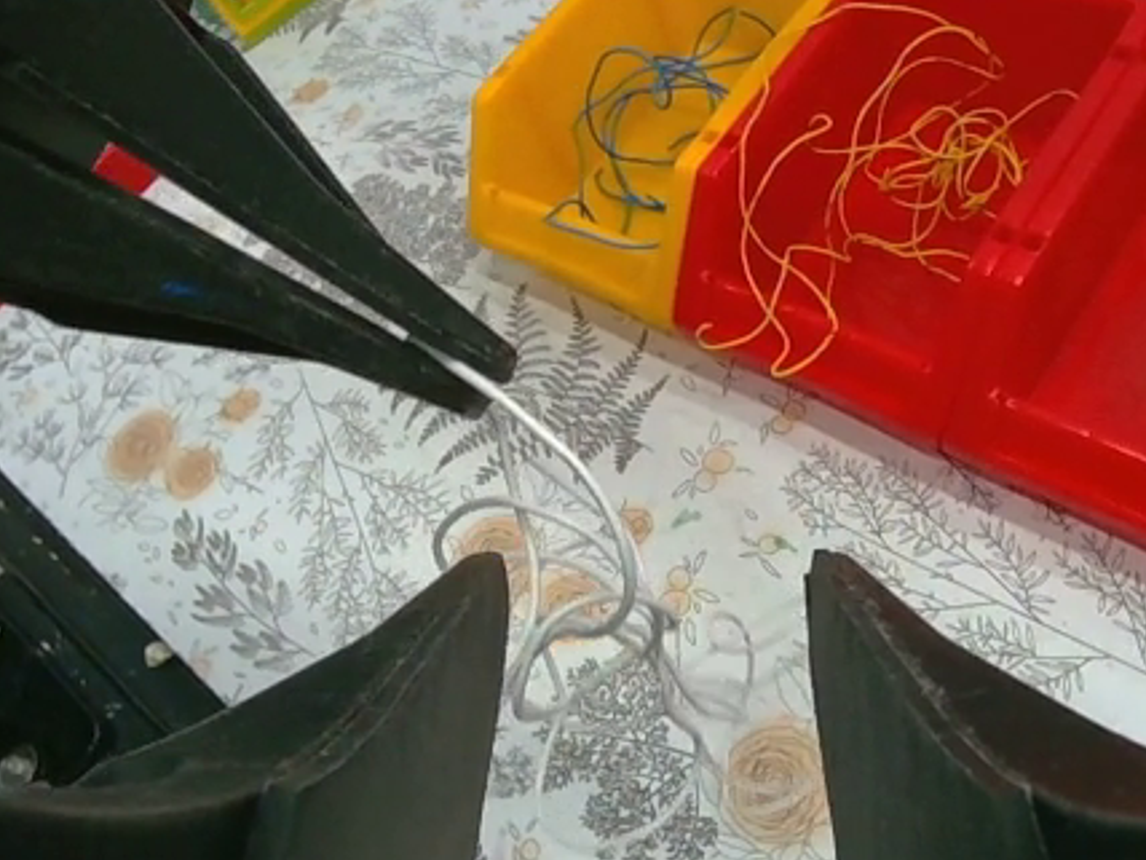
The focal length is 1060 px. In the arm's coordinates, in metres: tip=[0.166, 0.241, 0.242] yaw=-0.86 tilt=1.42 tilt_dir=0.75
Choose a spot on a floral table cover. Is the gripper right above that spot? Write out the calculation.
Floral table cover: at (263, 499)
Going straight down, the gripper lands at: (861, 857)
Error right in the picture ≈ -0.256 m
Error up in the picture ≈ 0.164 m
Picture right, in the arm's axes = (cos(yaw), sin(yaw)) = (cos(-0.86), sin(-0.86)) = (0.652, -0.758)
Picture up, in the arm's axes = (-sin(yaw), cos(yaw)) = (0.758, 0.652)
Move = error right * picture right + error up * picture up = -0.256 * (0.652, -0.758) + 0.164 * (0.758, 0.652) = (-0.043, 0.301) m
Goal = tip + move = (0.166, 0.241) + (-0.043, 0.301) = (0.123, 0.542) m
Length of the move = sqrt((-0.043)^2 + 0.301^2) = 0.304 m
Lined up (within 0.02 m)? 0.304 >= 0.02, so no
